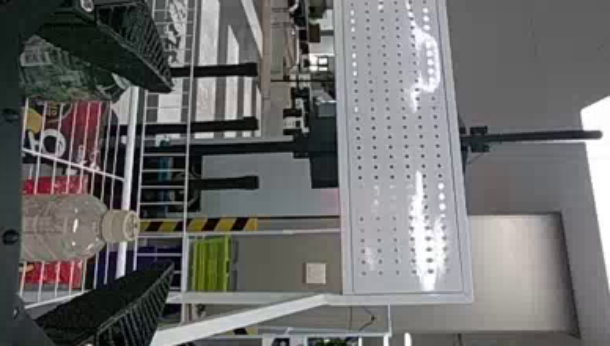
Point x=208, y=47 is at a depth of 3.463 m.
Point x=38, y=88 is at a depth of 0.350 m.
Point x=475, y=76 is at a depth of 3.080 m.
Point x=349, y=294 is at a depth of 0.483 m.
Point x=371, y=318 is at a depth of 1.974 m.
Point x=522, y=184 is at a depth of 2.446 m.
